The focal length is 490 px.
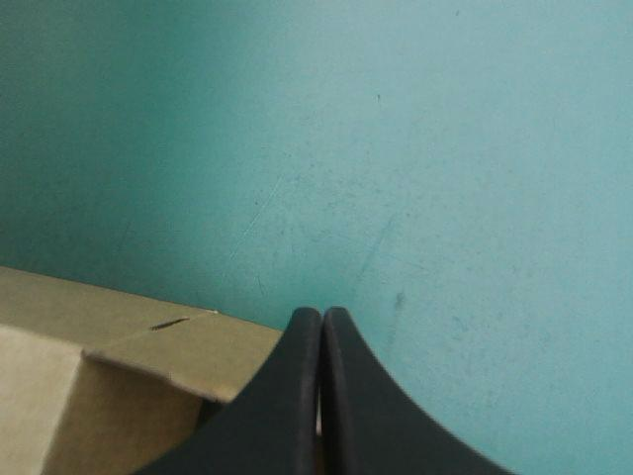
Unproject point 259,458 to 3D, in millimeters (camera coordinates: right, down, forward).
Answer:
(-7, 30, 61)

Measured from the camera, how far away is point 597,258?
337mm

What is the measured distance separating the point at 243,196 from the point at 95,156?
109 millimetres

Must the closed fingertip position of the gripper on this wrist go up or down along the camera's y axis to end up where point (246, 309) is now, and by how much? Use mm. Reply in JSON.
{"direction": "down", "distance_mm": 32}

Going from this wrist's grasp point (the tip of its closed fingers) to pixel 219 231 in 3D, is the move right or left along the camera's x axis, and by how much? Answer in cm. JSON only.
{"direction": "left", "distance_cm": 6.8}

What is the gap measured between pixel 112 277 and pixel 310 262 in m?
0.135

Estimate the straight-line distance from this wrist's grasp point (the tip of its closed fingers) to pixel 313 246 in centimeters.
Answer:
21.6

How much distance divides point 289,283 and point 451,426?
14.0 cm

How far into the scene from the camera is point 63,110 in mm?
354

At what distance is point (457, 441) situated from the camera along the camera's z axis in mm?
68

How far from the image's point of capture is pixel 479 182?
345 mm

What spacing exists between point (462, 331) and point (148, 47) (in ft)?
0.983

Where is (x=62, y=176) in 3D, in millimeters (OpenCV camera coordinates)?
(-177, -27, 346)

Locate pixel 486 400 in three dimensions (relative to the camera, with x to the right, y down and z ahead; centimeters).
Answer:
(11.2, 12.2, 32.2)

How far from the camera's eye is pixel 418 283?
334 mm

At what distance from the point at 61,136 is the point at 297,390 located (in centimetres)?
33.3

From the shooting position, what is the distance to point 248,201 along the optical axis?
343 mm

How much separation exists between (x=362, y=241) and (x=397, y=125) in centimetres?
8.8

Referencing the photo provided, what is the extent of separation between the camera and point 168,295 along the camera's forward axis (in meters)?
0.333

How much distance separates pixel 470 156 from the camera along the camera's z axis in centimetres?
34.8

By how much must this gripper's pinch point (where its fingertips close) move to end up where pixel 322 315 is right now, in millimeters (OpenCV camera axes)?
(4, 33, 194)

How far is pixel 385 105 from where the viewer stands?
354mm
